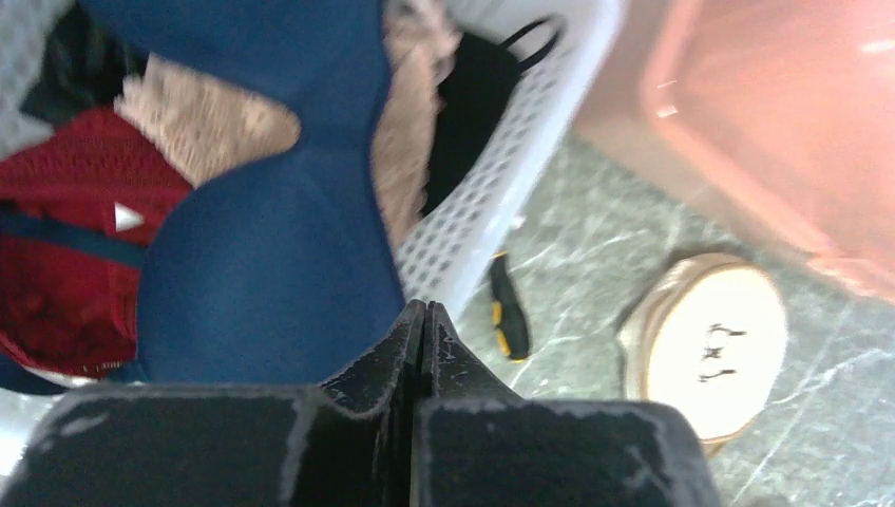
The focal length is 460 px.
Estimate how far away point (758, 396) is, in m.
0.414
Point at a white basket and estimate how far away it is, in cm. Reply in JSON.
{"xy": [445, 252], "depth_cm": 25.0}
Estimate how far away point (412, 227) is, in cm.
27.6
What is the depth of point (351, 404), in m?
0.070
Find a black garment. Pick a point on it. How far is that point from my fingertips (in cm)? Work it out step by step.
Where the fingertips would meet: at (427, 310), depth ≈ 14.9 cm
Black garment: at (88, 58), depth ≈ 20.8 cm
Forward = object depth - fingertip depth = 20.8 - 14.9 = 5.9 cm
Right of the fingertips ≈ -15.9 cm
Down from the fingertips ≈ -10.9 cm
Straight-line distance = √(forward² + right² + down²) = √(5.9² + (-15.9)² + (-10.9)²) = 20.2 cm
